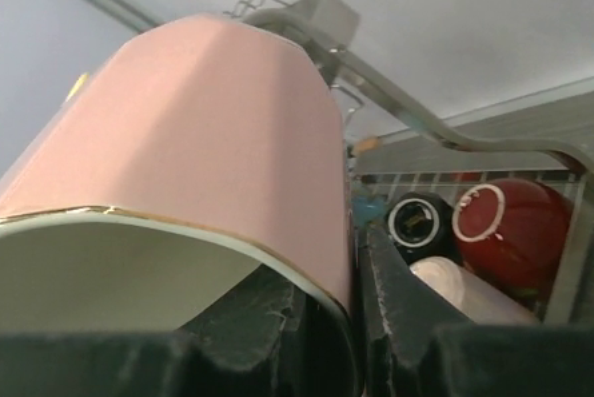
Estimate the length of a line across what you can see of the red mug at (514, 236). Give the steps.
Actual span ≈ 9.7 cm
Endpoints: (453, 217), (561, 251)
Span in pixels = √((561 − 453)² + (251 − 217)²) = 113 px
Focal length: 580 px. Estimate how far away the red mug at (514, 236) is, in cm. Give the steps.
Distance = focal length × actual span ÷ span in pixels = 580 × 9.7 ÷ 113 = 49.8 cm
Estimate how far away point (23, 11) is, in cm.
77.7
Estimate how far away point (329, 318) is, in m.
0.100
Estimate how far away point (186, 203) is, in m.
0.092
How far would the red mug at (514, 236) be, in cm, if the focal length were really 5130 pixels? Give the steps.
Distance = focal length × actual span ÷ span in pixels = 5130 × 9.7 ÷ 113 = 440.4 cm
